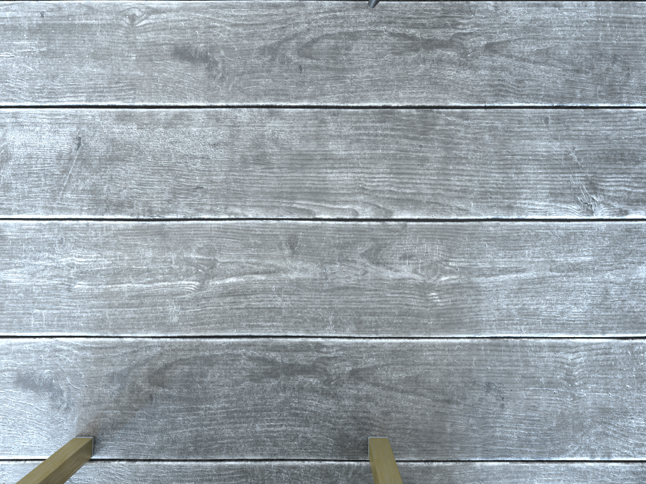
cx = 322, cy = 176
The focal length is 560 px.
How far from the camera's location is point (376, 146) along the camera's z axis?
2.79 feet

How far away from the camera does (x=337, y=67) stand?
0.87 meters

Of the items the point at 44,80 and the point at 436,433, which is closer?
the point at 436,433

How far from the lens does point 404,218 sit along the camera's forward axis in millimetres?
850

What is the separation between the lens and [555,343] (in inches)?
32.1

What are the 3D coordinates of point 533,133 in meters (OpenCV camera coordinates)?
(0.32, -0.06, 0.85)

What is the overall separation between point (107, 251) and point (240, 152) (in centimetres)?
25

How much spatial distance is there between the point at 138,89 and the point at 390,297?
19.7 inches

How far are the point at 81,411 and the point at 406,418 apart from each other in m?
0.47

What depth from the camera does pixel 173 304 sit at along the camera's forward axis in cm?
82

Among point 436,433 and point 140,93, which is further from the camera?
point 140,93

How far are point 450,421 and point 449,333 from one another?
0.12m

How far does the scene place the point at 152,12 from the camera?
875 millimetres

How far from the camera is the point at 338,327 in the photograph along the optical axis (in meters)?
0.82

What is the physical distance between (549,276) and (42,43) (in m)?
0.86

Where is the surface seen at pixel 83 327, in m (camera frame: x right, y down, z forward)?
(-0.35, 0.22, 0.82)

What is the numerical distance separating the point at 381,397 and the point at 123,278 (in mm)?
418

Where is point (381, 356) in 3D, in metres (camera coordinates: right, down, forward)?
(0.09, 0.26, 0.81)

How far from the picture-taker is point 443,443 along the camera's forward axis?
799 millimetres

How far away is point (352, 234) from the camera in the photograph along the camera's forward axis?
2.74ft
